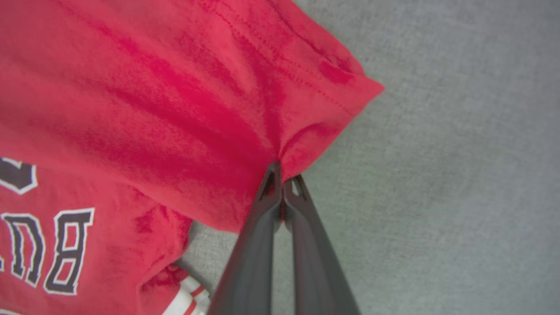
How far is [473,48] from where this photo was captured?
0.12 m

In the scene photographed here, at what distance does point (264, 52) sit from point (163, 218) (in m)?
0.12

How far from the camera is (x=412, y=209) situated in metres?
0.15

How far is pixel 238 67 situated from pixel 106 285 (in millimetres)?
164

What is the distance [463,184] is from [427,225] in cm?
3.8

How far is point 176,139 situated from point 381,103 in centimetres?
12.0

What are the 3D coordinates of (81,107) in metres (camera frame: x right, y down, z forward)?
(-0.113, -0.027, 0.118)

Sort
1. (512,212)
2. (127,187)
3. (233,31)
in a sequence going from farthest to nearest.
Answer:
(512,212), (127,187), (233,31)

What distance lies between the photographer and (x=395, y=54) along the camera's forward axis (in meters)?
0.12

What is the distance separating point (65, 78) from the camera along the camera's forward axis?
11.4cm

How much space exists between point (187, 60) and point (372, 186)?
13.3cm

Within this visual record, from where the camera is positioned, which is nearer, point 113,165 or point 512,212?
point 113,165

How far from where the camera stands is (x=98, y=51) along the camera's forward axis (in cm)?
11.3

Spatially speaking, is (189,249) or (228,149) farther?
(189,249)

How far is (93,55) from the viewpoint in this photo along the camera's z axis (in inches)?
4.48

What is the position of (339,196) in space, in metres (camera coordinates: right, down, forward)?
(0.039, 0.027, 0.139)

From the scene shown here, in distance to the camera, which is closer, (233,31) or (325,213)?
(233,31)

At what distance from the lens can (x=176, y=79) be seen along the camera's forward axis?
0.12 metres

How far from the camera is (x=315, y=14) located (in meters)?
0.11

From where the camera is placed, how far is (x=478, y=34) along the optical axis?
4.69 inches

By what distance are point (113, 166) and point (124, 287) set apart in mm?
83

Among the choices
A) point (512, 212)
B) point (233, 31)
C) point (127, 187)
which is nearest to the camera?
point (233, 31)

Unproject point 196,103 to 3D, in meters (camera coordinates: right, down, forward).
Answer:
(-0.046, -0.029, 0.120)
